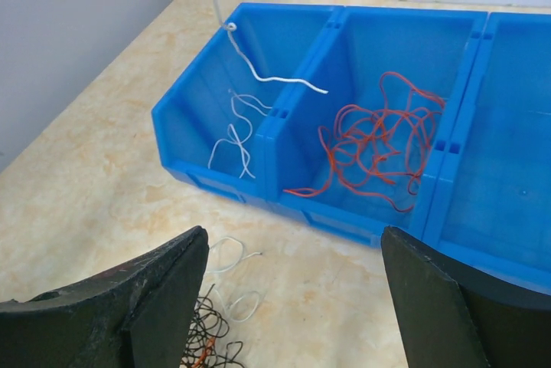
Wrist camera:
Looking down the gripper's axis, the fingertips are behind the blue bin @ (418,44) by 27.8 centimetres.
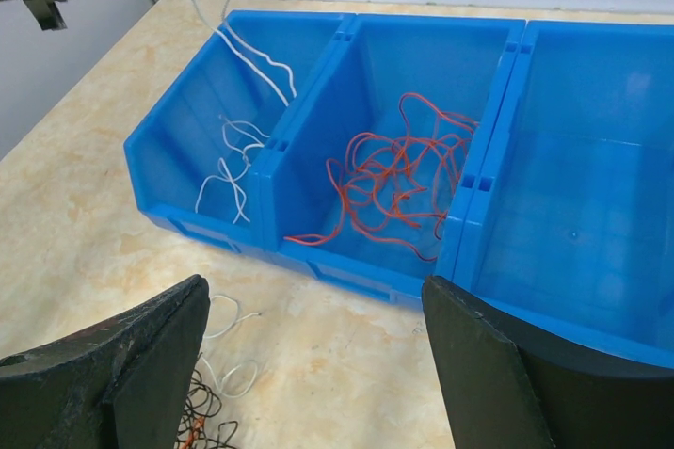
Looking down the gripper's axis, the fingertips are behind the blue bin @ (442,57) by 28.1 centimetres.
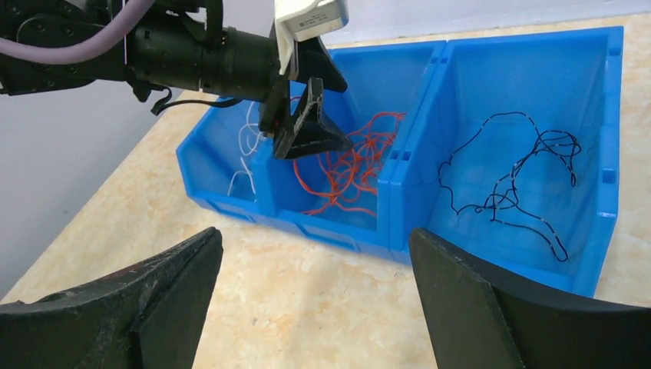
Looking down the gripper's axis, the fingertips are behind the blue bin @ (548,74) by 22.7 centimetres.
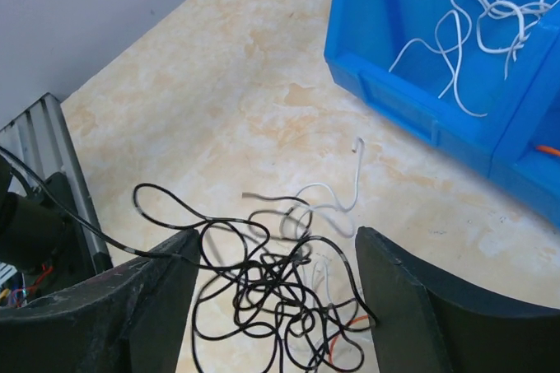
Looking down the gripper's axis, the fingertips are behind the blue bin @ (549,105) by 5.5 centimetres.
